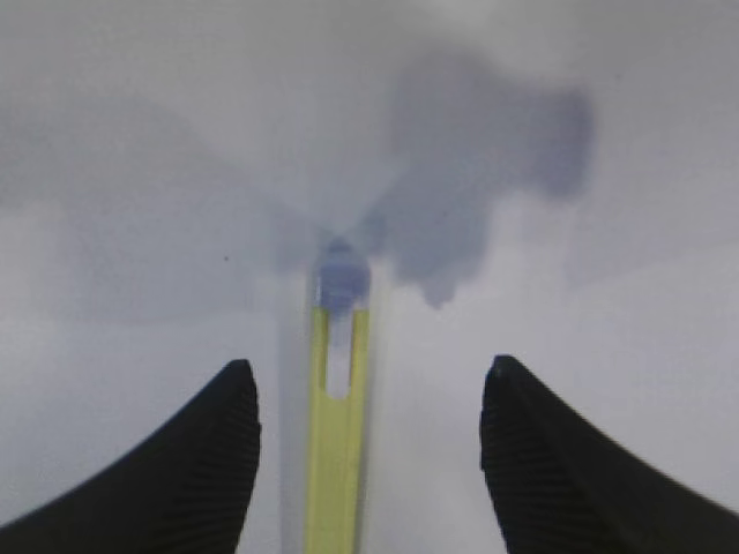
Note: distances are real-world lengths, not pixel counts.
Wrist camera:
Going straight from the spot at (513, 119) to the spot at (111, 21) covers 0.095 m.
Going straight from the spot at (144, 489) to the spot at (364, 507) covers 0.115 m.
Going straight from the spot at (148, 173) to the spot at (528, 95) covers 0.093 m.
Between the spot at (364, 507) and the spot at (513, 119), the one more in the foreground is the spot at (513, 119).
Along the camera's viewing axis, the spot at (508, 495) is 0.101 m out.
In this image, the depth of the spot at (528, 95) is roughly 0.135 m.
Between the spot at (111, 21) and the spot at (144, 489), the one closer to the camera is the spot at (144, 489).
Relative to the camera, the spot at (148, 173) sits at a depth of 0.139 m.
